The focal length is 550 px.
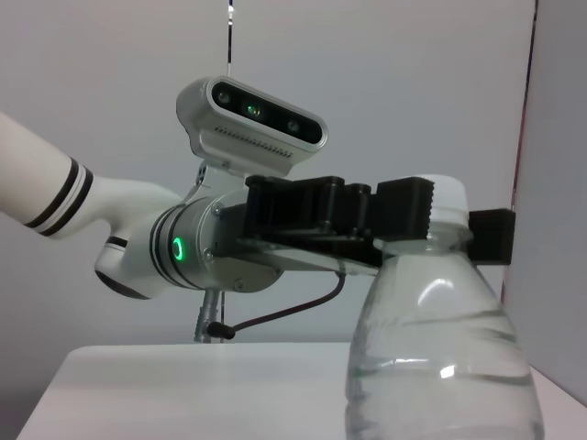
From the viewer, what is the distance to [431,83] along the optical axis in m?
0.747

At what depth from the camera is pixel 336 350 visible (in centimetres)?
75.5

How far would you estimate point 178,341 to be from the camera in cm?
75.9

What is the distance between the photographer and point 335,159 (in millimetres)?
748

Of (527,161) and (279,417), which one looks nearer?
(279,417)

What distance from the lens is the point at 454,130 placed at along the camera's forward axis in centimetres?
76.3

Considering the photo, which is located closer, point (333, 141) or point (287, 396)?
point (287, 396)

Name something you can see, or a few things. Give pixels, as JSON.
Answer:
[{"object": "bottle", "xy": [440, 368]}]

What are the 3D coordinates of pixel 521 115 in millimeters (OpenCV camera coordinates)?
(305, -145, 771)

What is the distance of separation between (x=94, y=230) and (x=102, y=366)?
171 mm

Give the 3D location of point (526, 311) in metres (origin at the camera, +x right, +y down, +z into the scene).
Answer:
(0.307, 0.122, 0.761)

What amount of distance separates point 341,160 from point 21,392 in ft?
1.714

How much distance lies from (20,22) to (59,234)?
1.363ft

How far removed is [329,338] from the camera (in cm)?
79.2

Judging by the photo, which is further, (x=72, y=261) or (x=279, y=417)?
(x=72, y=261)

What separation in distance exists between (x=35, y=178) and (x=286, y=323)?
488 millimetres

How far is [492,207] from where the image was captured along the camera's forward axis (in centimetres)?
78.9

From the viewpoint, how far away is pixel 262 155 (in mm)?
343
